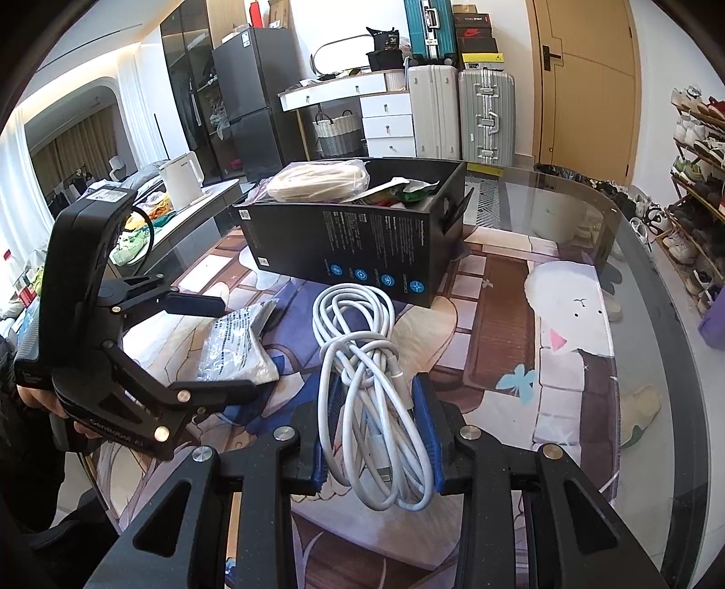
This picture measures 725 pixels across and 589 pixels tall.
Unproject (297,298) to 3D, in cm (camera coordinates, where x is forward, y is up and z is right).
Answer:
(22.4, 1.3, -6.6)

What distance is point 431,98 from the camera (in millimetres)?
1306

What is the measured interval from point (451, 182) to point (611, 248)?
9.02 inches

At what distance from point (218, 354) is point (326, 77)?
215.0 centimetres

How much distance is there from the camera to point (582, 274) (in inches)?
8.06

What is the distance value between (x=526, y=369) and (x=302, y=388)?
13.9 cm

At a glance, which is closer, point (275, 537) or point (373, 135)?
point (275, 537)

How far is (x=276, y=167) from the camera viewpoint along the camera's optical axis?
2016 mm

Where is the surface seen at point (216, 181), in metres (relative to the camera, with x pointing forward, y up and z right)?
(2.420, 1.445, -1.748)

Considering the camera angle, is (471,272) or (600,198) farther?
(600,198)

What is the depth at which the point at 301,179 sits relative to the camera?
0.20 m

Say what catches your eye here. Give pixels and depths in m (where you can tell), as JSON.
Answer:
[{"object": "printed mat", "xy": [566, 317], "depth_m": 0.175}, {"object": "round glass table", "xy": [630, 238]}, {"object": "packet", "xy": [236, 349], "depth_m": 0.179}, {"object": "shoe rack", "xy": [698, 181]}, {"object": "coiled white cable", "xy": [357, 344]}, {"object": "black box", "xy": [362, 244], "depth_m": 0.182}]

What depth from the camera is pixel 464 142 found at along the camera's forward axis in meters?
1.46

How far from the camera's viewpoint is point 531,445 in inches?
4.68

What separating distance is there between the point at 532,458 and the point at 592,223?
369mm

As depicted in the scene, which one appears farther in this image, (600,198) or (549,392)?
(600,198)

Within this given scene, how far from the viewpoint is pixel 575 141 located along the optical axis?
4.668 feet

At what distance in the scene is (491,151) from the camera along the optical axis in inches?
55.65
